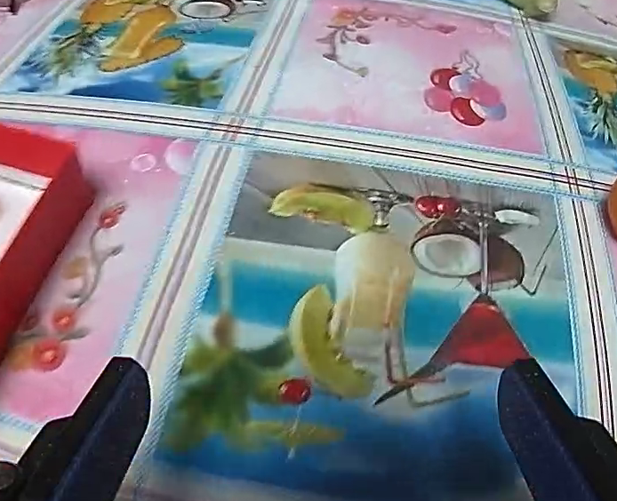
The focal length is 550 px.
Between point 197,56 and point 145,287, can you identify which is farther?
point 197,56

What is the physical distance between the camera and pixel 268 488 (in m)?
0.138

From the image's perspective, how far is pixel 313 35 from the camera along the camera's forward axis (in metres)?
0.278

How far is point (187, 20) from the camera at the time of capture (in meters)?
0.285

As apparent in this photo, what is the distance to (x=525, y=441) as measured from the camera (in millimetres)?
97

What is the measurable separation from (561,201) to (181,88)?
0.176 metres

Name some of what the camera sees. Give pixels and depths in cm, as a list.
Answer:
- tablecloth [375,98]: 24.4 cm

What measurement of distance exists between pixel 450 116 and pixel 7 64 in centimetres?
23.6

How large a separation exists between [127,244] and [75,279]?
23 millimetres

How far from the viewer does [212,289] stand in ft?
0.580

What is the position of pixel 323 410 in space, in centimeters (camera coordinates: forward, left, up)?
(15.3, -0.4, -4.6)

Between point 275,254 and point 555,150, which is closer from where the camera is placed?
point 275,254

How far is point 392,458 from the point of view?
5.67 inches

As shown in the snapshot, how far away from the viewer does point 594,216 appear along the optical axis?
0.203 metres

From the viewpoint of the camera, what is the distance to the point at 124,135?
222 mm

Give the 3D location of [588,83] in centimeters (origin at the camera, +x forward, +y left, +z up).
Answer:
(26.7, -15.6, 9.2)

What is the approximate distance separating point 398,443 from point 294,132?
0.134 metres

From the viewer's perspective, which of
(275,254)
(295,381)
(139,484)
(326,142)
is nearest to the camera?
(139,484)
